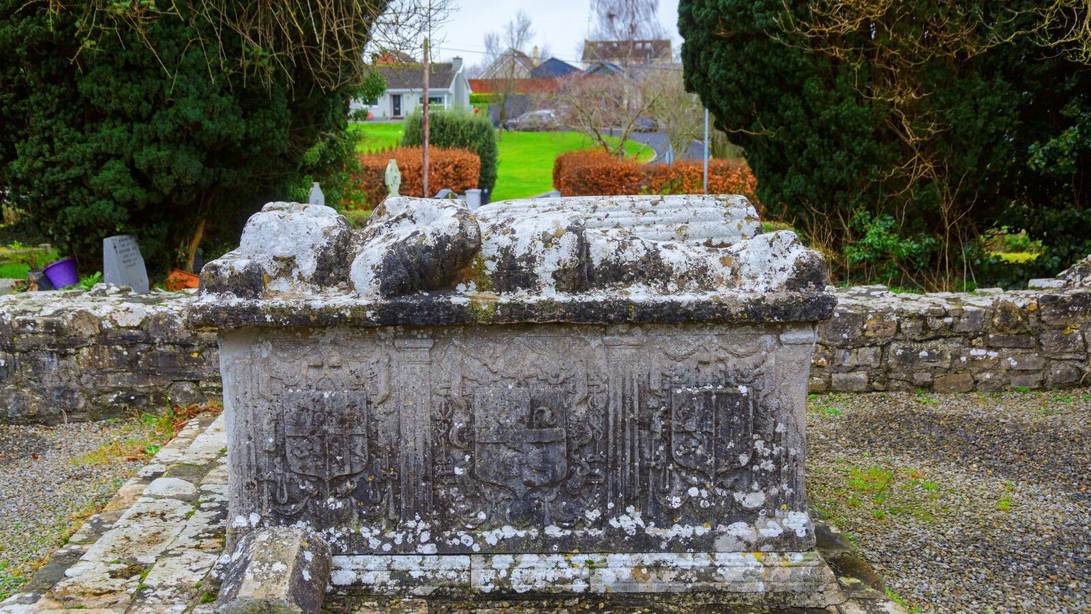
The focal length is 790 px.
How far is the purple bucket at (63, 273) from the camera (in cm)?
720.3
